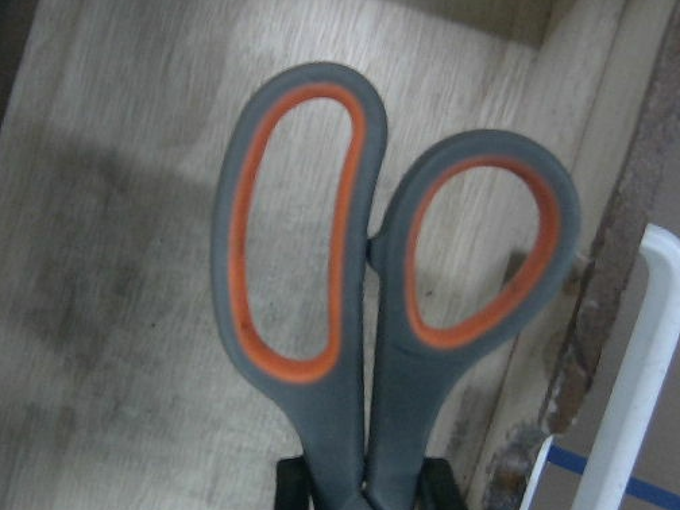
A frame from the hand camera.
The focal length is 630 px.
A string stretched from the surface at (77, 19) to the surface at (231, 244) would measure 13 centimeters.
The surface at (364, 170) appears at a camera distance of 12 centimeters.
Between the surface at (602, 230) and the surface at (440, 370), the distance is 6 centimeters.
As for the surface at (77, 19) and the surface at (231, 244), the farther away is the surface at (77, 19).
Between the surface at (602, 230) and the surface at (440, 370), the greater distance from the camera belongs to the surface at (602, 230).
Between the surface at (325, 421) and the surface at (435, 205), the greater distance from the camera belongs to the surface at (435, 205).
